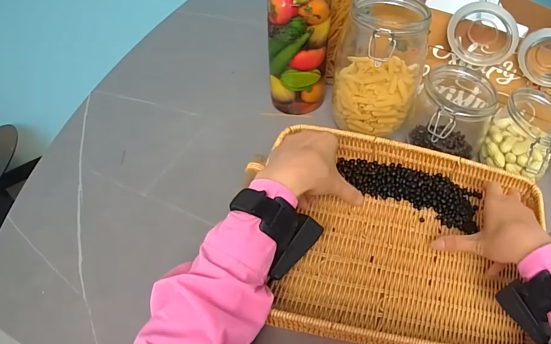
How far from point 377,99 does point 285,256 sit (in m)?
0.236

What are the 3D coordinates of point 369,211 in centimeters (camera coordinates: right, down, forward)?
(11.5, 4.8, 44.0)

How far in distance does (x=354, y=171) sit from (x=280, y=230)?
0.180 meters

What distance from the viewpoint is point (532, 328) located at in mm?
265

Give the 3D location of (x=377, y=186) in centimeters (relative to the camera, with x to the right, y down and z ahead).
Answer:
(12.7, 1.8, 45.2)

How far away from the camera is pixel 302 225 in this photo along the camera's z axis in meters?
0.358

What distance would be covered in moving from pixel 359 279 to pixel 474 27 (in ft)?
1.197

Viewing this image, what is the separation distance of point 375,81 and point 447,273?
0.876 feet

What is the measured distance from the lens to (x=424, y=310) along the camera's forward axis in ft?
1.162

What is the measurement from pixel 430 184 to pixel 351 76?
18.3cm

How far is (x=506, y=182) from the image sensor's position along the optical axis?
0.413 metres

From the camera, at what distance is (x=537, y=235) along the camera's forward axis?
26.9cm

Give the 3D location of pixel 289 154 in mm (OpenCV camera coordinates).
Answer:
(14, -17, 363)

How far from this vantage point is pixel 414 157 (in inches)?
17.84

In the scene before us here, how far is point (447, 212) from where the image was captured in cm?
42.6

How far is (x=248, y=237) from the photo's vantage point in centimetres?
30.3

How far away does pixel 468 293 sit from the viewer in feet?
1.177
